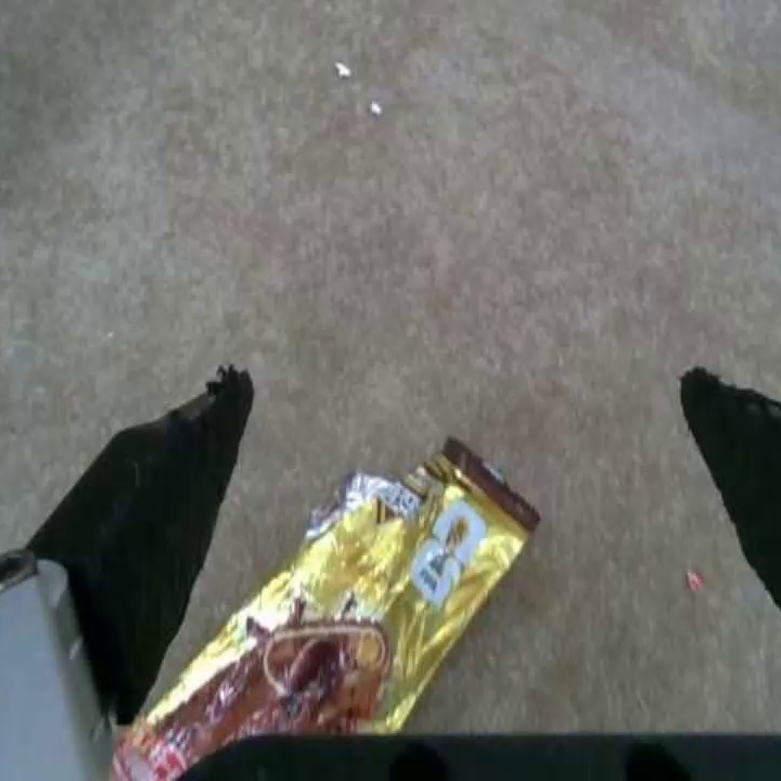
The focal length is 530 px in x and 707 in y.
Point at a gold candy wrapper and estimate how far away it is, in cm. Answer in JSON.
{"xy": [359, 607], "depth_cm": 20.5}
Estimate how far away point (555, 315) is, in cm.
27.3
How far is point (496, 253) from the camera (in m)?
0.28
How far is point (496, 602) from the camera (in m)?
0.22
